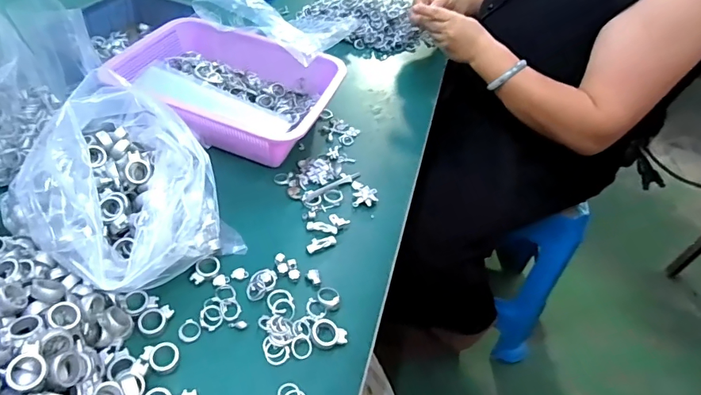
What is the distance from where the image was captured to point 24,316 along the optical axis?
33.6 centimetres

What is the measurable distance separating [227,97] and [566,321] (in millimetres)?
1109

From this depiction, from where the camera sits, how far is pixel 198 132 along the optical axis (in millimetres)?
559

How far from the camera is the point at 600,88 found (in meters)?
0.710

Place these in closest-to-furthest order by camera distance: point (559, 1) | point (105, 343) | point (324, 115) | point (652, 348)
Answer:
point (105, 343)
point (324, 115)
point (559, 1)
point (652, 348)

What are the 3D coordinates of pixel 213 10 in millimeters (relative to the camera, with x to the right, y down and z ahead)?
(-222, -301, 667)

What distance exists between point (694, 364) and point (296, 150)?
135.2 centimetres

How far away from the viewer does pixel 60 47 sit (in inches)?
21.23

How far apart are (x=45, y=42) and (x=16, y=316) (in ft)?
1.215

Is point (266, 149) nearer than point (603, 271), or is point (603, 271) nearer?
point (266, 149)

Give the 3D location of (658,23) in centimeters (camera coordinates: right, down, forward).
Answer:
(42.4, -24.8, 67.4)

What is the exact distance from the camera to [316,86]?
675mm

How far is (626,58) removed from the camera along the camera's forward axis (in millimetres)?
699

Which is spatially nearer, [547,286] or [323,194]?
[323,194]

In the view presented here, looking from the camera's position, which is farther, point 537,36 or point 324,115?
point 537,36

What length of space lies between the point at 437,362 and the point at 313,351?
2.937 ft

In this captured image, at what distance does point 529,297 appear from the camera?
1.103 m

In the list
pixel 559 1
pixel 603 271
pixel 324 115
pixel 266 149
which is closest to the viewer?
pixel 266 149

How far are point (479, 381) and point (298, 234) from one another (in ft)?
2.941

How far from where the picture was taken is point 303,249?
1.652 feet

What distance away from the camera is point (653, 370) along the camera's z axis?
125.0 cm

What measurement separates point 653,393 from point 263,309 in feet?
3.842

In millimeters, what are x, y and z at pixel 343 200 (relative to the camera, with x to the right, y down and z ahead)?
(-13, 2, 568)
